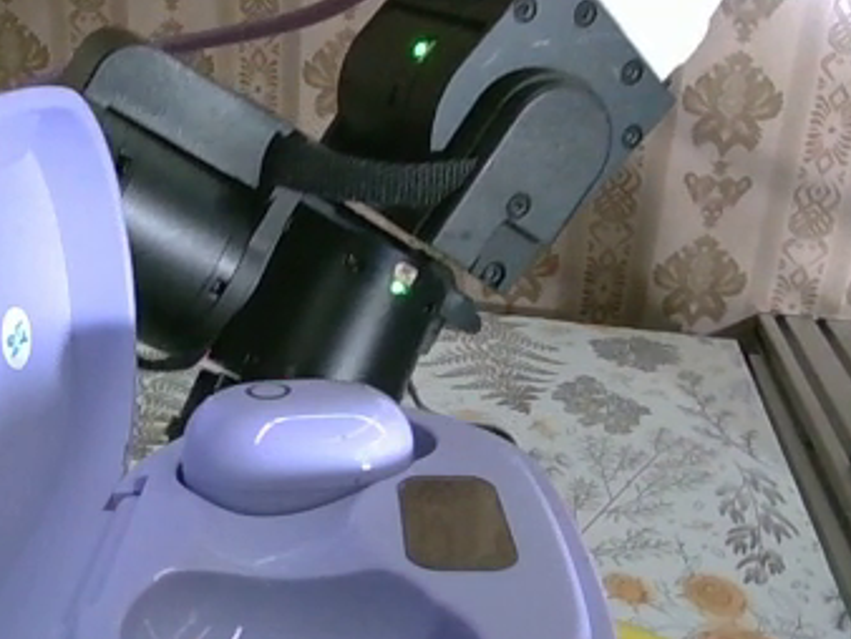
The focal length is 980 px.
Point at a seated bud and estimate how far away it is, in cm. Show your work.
Pixel: (293, 441)
Edges: (180, 447), (414, 447)
Span in pixels = 414 - 180 = 234 px
Actual span ~ 2.1 cm
Distance = focal length * actual span / span in pixels = 980 * 2.1 / 234 = 8.8 cm
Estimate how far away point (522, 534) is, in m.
0.076
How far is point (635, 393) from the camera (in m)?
0.620
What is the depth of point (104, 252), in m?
0.095
